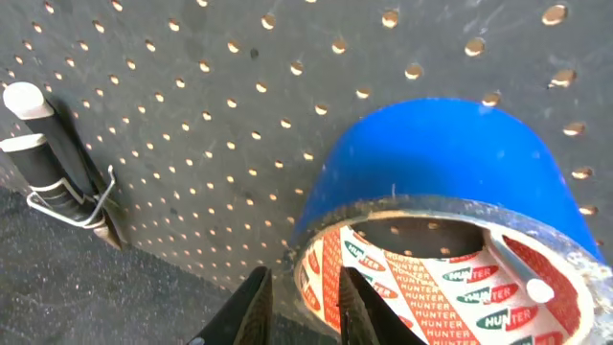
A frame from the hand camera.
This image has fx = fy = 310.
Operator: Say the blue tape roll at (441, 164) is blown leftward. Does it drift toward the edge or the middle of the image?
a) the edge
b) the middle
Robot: b
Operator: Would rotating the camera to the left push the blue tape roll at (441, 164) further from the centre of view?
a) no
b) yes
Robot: b
